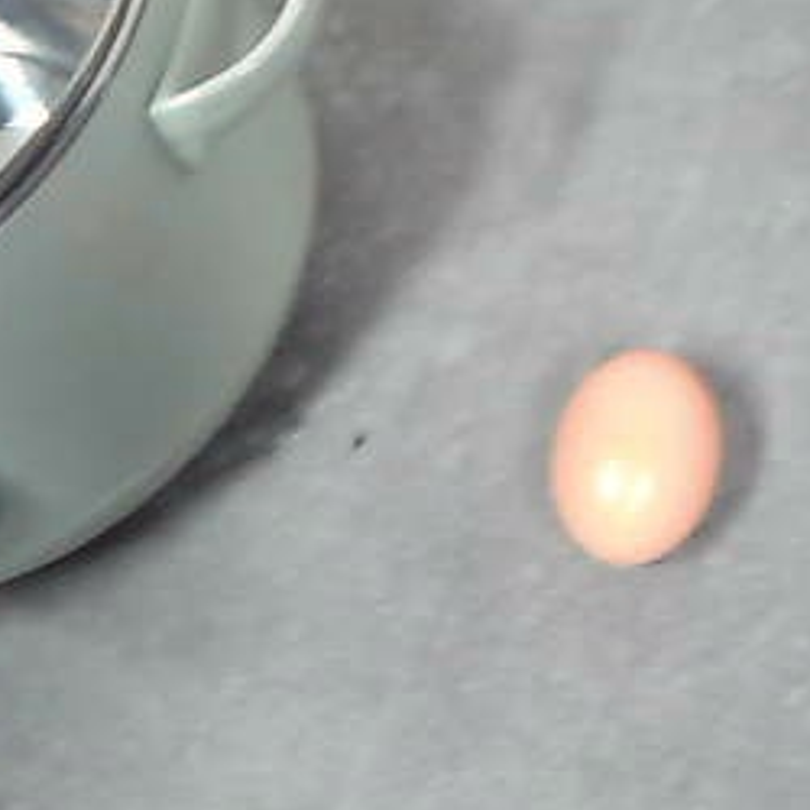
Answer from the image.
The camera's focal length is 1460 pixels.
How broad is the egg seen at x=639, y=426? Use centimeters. 4.3 centimeters
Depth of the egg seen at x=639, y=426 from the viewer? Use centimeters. 37.2 centimeters
